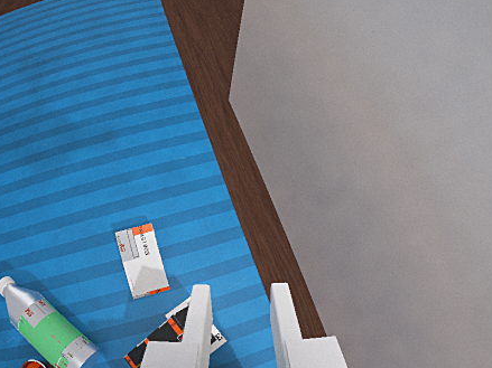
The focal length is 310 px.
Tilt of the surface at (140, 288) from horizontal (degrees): 16 deg
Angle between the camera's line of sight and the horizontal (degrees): 61 deg
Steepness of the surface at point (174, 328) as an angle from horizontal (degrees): 38 deg
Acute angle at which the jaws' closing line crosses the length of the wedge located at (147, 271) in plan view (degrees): 72 deg
